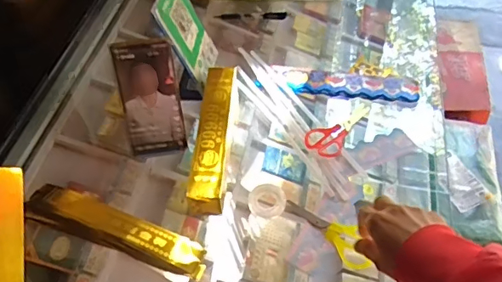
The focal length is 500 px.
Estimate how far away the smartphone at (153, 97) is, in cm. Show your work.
Edges: (137, 40), (160, 153)
Physical span across the line of sight ~ 15.2 cm
Apparent span = sqrt((160 - 137)**2 + (153 - 40)**2) = 115 px
Depth = focal length * physical span / apparent span = 500 * 15.2 / 115 = 66.1 cm
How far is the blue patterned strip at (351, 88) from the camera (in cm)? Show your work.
Edges: (289, 80), (419, 91)
Physical span across the line of sight ~ 20.2 cm
Apparent span = sqrt((419 - 289)**2 + (91 - 80)**2) = 130 px
Depth = focal length * physical span / apparent span = 500 * 20.2 / 130 = 77.7 cm
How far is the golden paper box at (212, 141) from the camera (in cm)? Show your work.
Edges: (223, 67), (202, 214)
Physical span across the line of sight ~ 20.4 cm
Apparent span = sqrt((223 - 202)**2 + (214 - 67)**2) = 148 px
Depth = focal length * physical span / apparent span = 500 * 20.4 / 148 = 68.9 cm
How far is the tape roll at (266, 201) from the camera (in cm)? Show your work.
Edges: (247, 201), (286, 201)
Physical span across the line of sight ~ 5.0 cm
Apparent span = 286 - 247 = 39 px
Depth = focal length * physical span / apparent span = 500 * 5.0 / 39 = 64.1 cm
